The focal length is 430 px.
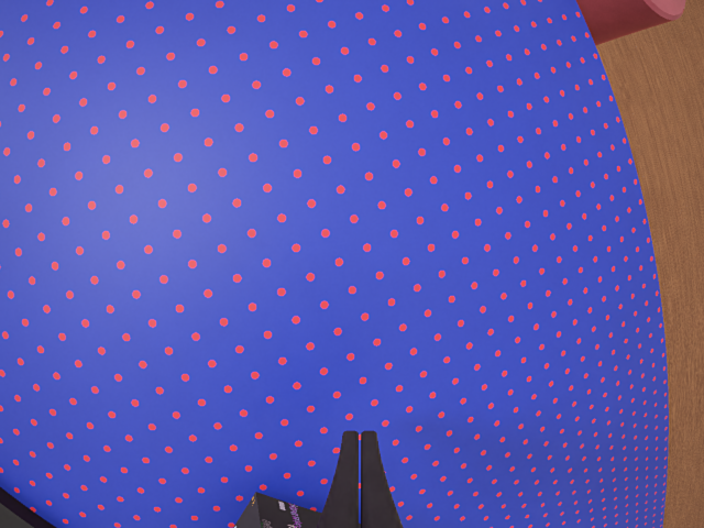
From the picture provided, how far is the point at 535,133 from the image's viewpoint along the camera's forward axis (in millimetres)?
201

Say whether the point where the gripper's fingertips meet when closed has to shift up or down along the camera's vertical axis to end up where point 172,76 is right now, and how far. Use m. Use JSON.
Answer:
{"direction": "up", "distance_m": 0.150}

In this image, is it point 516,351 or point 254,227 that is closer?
point 254,227

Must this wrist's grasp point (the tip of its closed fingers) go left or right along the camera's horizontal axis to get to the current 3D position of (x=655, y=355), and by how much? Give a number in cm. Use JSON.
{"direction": "right", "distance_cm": 22.1}

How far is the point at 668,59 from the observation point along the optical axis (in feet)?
3.847

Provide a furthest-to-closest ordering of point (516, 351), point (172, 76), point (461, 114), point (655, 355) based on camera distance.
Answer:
point (655, 355) → point (516, 351) → point (461, 114) → point (172, 76)

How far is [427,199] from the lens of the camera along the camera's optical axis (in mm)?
190

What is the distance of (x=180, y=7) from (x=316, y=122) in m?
0.079

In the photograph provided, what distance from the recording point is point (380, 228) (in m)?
0.186

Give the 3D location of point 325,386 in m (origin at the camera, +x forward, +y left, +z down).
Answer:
(0.189, 0.012, 0.056)

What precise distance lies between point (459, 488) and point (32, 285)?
245mm

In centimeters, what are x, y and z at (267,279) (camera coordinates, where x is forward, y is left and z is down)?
(17.6, 3.5, 0.7)

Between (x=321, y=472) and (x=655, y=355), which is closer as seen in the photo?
(x=321, y=472)

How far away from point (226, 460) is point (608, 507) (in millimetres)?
312

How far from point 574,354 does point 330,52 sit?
21.3cm

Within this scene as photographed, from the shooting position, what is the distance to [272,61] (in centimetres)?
16.3

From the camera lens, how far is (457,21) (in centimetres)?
18.2

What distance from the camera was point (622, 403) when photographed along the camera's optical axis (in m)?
0.253

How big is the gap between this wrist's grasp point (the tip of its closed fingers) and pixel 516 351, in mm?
101

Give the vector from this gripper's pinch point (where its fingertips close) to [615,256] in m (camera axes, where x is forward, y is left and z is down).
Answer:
(0.060, -0.159, -0.078)

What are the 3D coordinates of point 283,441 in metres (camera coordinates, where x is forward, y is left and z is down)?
(0.187, 0.032, 0.083)

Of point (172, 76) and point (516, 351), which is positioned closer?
point (172, 76)

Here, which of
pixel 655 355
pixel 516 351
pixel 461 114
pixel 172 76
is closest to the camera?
pixel 172 76

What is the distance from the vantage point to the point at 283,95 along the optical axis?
0.166 m

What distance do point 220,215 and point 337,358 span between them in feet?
0.264

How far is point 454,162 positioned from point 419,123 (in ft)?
0.081

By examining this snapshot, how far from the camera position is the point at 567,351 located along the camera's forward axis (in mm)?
227
